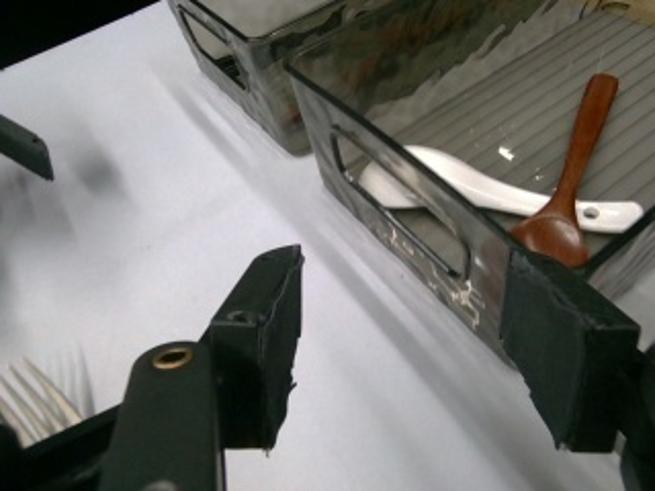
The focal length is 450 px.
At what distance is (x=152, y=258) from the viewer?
250 mm

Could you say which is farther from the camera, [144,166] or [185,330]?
[144,166]

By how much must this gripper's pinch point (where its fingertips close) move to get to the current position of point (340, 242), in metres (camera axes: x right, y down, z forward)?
(-0.009, -0.008, 0.116)

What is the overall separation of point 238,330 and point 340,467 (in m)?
0.12

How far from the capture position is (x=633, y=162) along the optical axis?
0.22 metres

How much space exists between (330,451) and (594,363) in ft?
0.42

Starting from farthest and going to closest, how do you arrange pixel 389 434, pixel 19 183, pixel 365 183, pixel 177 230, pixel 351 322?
pixel 19 183 > pixel 177 230 > pixel 365 183 > pixel 351 322 > pixel 389 434

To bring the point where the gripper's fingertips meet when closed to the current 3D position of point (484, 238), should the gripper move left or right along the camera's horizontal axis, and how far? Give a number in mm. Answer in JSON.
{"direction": "right", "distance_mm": 30}

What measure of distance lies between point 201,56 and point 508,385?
0.28 m

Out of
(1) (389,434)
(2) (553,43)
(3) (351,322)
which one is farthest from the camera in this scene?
(2) (553,43)

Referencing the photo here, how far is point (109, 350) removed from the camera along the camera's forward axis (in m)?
0.22

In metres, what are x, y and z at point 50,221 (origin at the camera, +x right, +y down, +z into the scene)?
(-0.172, -0.015, 0.288)

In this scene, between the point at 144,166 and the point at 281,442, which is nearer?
the point at 281,442

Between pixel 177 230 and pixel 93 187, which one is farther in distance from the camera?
pixel 93 187

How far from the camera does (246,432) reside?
2.90 inches

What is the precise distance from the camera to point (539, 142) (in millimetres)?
238

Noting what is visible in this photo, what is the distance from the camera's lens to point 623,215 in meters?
0.19

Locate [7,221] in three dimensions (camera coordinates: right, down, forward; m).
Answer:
(-0.204, -0.015, 0.297)

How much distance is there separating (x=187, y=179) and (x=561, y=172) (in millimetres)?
215

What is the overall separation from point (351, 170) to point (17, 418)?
0.639 ft

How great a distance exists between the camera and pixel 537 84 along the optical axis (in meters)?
0.27

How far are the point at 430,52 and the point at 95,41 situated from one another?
1.120 feet

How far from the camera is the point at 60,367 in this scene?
221mm

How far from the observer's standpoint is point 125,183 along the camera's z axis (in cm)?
29.5

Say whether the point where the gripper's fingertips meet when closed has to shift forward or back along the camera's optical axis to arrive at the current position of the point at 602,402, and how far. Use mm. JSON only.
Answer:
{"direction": "back", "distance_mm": 44}

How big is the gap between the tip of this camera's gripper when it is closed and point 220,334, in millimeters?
54

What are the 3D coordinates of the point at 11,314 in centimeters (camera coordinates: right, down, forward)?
(-16.8, 3.7, 24.9)
